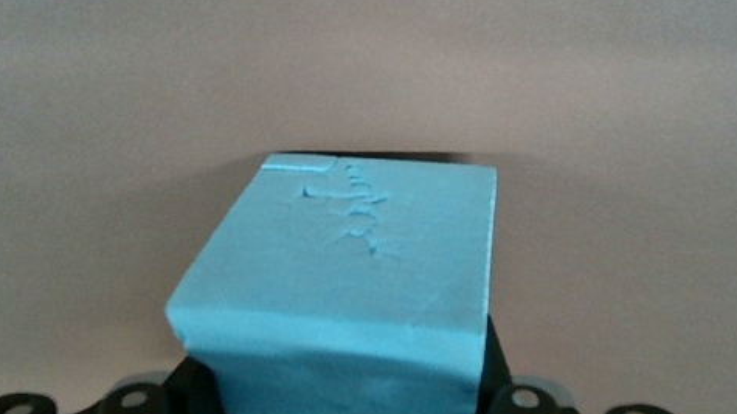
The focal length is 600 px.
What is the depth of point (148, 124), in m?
0.16
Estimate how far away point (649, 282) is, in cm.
18.1
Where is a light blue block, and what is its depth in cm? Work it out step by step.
Pixel: (331, 304)
Edges: (168, 316), (483, 338)
Size in pixels = √((483 − 168)² + (338 − 316)²) = 316 px
True size ≈ 5.9 cm
Depth = focal length × true size / size in pixels = 600 × 5.9 / 316 = 11.2 cm
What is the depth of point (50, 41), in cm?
15.4
